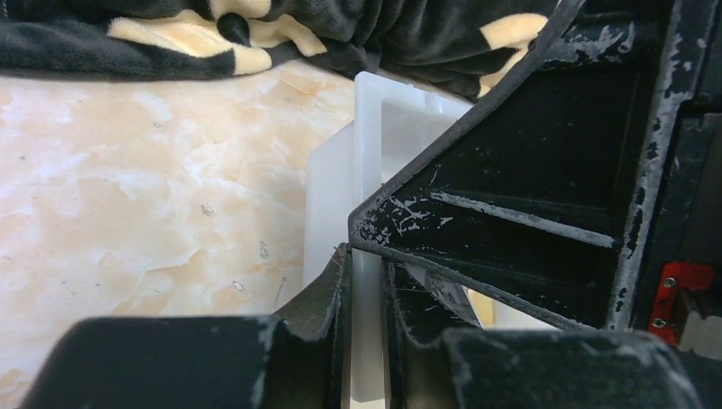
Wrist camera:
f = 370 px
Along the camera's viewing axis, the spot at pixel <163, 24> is 23.2 centimeters out.
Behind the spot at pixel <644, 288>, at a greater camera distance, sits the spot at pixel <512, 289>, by 2.3 centimeters.
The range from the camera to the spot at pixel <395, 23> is 31.5 centimeters.
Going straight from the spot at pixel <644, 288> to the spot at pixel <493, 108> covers 5.0 centimeters.
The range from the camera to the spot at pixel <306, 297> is 9.2 centimeters.
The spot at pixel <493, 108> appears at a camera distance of 8.7 centimeters.
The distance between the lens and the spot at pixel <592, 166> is 8.2 centimeters.
